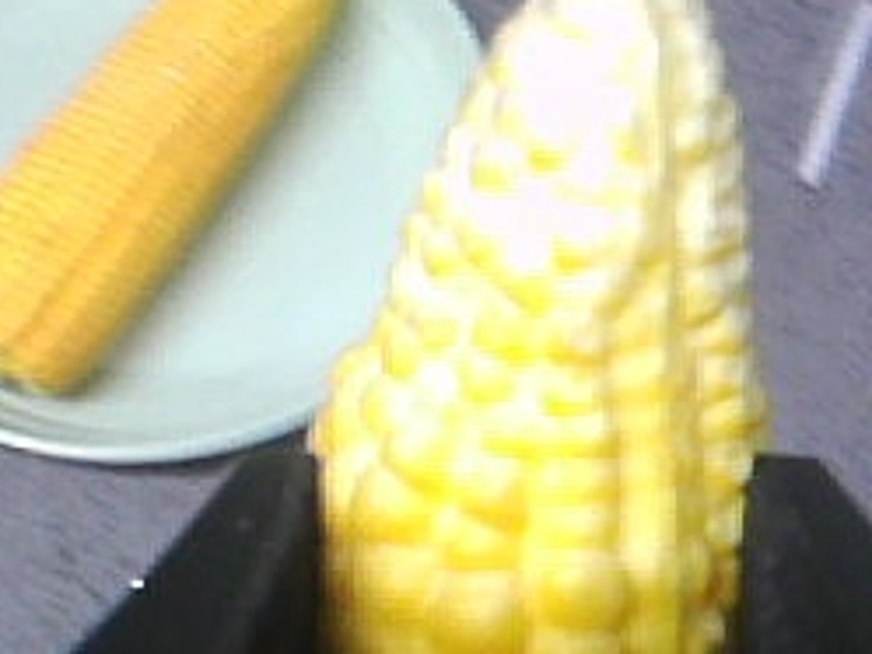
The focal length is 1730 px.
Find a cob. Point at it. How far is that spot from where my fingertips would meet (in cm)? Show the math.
Where the fingertips would meet: pixel (532, 584), depth ≈ 12.0 cm
Cob: pixel (57, 257), depth ≈ 42.8 cm
Forward = object depth - fingertip depth = 42.8 - 12.0 = 30.8 cm
Right of the fingertips ≈ -11.7 cm
Down from the fingertips ≈ -0.4 cm
Total distance = √(forward² + right² + down²) = √(30.8² + (-11.7)² + (-0.4)²) = 32.9 cm
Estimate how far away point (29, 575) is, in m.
0.426
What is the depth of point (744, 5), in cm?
53.3
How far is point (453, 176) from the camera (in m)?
0.122
